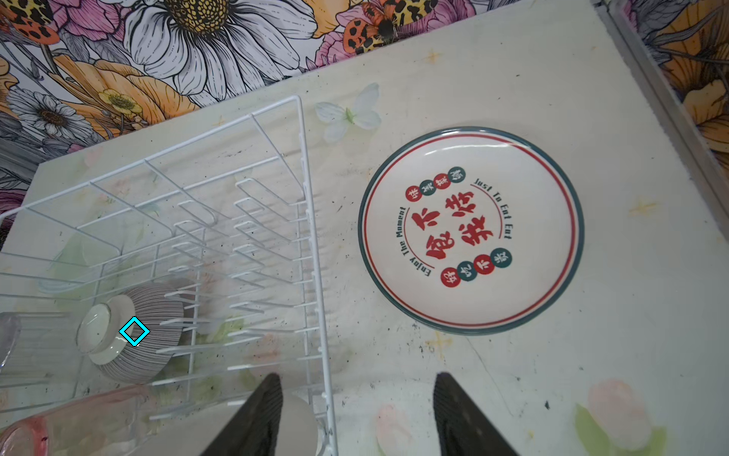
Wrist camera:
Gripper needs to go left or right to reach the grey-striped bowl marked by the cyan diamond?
Left
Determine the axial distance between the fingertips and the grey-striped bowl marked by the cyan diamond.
5.9 inches
